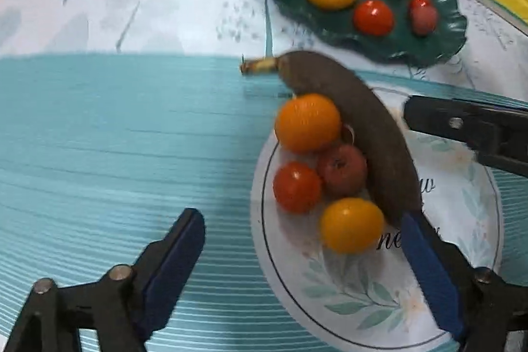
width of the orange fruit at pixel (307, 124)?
3.9 centimeters

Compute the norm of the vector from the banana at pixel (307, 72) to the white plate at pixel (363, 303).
14.9 centimeters

